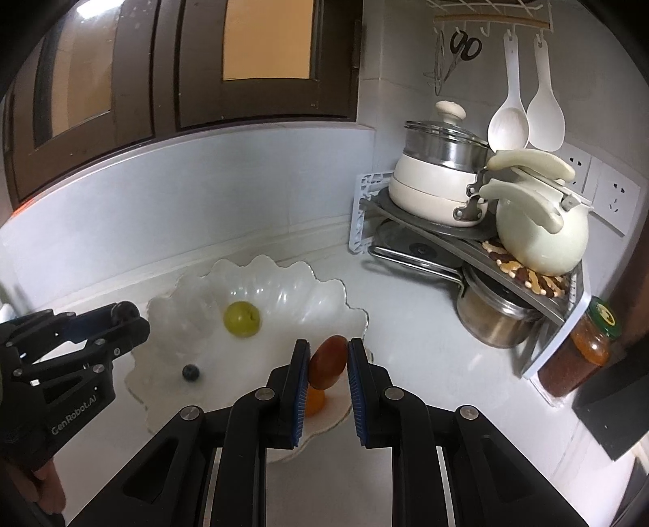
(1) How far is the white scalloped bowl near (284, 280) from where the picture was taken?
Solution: Approx. 34.7 centimeters.
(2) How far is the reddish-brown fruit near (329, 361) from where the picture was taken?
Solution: Approx. 10.2 centimeters.
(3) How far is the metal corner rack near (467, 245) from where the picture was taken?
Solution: Approx. 30.9 centimeters.
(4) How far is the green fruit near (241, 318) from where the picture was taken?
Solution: Approx. 29.5 centimeters.
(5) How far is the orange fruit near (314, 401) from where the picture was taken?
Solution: Approx. 22.3 centimeters.
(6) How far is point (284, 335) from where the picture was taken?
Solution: Approx. 32.1 centimeters.
